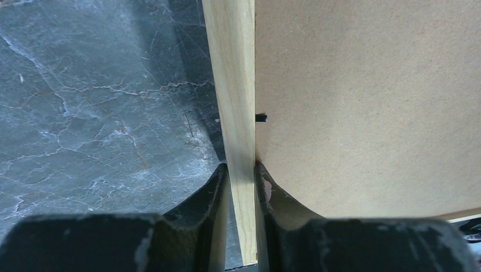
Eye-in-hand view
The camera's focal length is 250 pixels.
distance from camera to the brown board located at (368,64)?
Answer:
4 in.
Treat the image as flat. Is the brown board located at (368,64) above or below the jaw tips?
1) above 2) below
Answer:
1
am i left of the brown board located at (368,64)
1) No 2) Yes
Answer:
2
